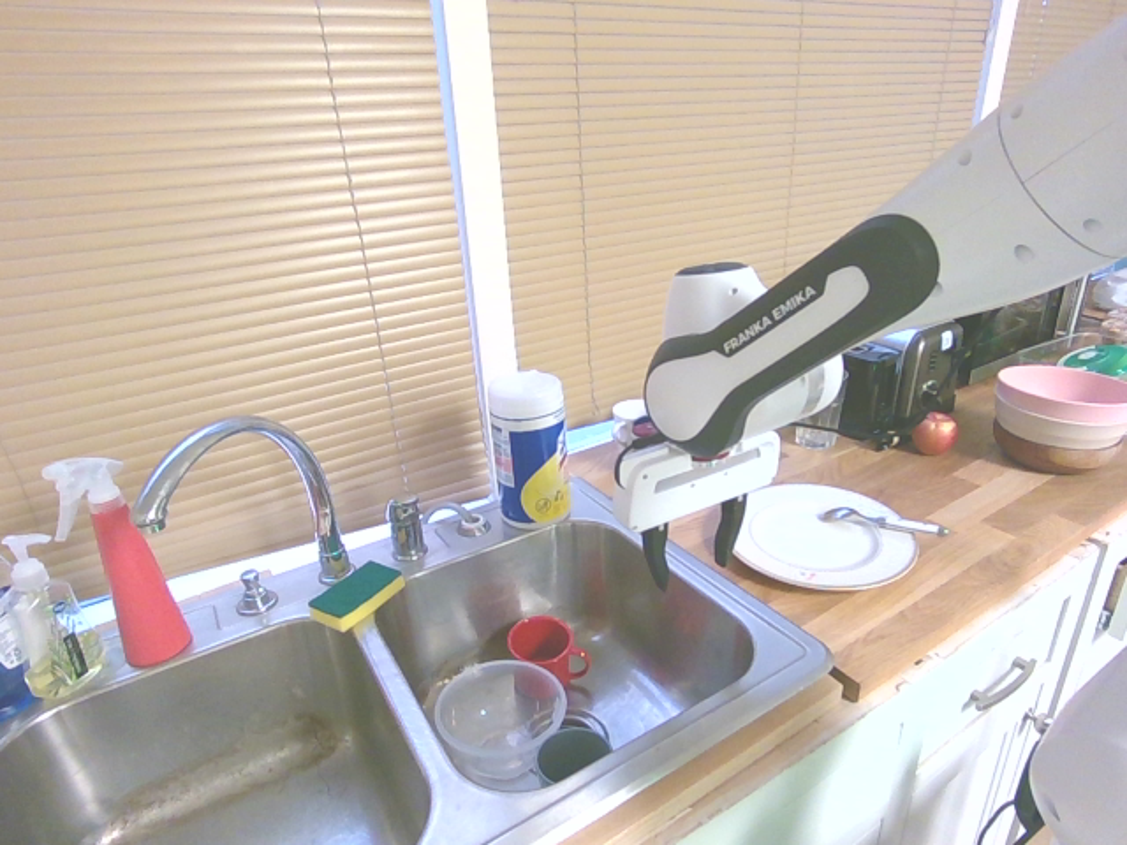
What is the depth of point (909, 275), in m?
0.405
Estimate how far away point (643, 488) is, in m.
0.684
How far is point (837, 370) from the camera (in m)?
0.586
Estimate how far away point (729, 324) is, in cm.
50.4
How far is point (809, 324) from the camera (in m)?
0.454
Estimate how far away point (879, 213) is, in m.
0.427
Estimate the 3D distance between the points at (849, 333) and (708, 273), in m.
0.211
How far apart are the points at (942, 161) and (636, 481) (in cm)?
37.3
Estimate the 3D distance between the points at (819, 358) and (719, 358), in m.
0.077
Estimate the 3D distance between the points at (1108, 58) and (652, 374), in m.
0.329
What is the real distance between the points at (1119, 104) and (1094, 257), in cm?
8.2
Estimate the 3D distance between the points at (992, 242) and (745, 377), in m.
0.170
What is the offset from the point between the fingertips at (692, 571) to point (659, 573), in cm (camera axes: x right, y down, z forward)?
-4.3, -0.5, -3.2
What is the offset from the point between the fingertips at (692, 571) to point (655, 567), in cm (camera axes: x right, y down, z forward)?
-4.6, -1.0, -2.9
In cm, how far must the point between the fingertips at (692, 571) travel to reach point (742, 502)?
9.7
